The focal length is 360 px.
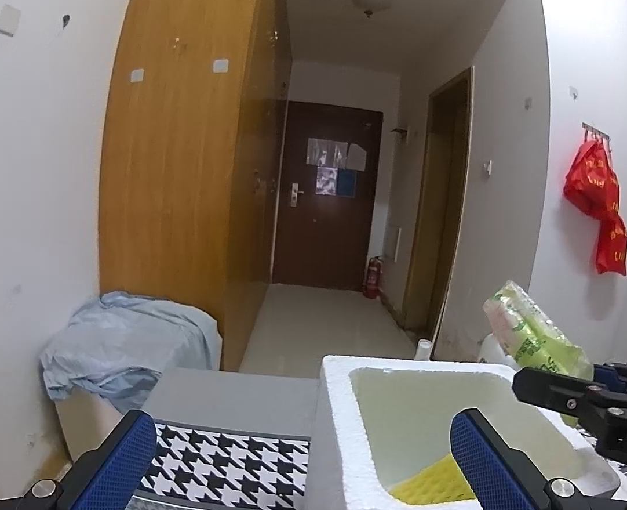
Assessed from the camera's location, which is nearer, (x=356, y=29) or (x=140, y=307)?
(x=140, y=307)

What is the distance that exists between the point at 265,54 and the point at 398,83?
8.225ft

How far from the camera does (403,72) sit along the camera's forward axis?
3.581 metres

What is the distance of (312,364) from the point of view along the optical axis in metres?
2.190

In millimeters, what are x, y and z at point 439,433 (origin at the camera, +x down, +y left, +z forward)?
(155, -115, 275)

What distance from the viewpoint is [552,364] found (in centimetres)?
15.2

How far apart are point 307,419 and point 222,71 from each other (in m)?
1.306

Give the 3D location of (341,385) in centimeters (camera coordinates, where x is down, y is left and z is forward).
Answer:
(8.8, -2.0, 23.1)

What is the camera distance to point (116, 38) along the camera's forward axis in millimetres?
1176

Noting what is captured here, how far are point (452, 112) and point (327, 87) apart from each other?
164.2 cm

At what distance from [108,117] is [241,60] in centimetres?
60.3

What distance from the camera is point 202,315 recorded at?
4.391ft

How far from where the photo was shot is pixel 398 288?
10.459 ft

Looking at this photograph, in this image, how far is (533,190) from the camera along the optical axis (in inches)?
53.42

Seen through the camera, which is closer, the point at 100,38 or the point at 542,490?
the point at 542,490

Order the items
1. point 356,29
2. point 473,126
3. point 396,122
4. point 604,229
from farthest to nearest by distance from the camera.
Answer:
point 396,122
point 356,29
point 473,126
point 604,229

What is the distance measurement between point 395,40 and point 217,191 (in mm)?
2504

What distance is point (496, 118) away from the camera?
1.696 metres

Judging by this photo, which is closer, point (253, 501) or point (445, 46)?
point (253, 501)

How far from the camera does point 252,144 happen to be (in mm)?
1739

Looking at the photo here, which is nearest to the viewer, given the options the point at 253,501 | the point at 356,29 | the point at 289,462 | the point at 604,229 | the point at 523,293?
the point at 523,293

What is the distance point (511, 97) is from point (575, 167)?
1.813 feet

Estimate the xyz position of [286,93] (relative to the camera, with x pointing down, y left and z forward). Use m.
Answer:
(-1.756, 0.273, 3.570)
